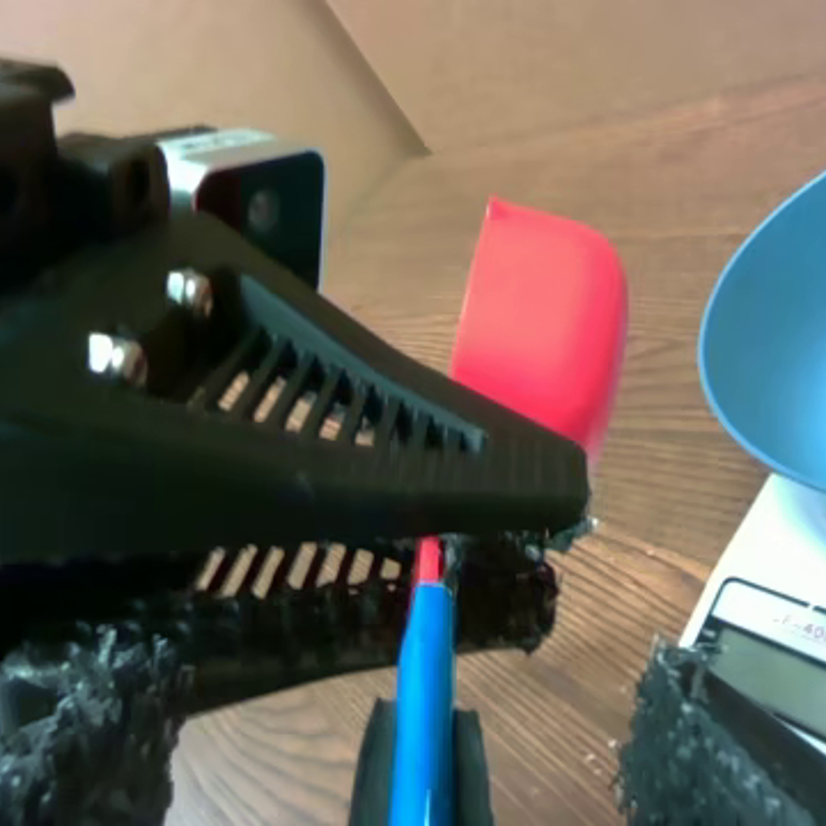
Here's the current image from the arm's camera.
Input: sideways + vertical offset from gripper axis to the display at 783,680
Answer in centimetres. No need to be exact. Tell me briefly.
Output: It's 13 cm right and 12 cm down.
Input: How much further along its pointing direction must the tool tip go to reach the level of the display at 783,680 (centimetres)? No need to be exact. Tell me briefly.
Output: Approx. 12 cm.
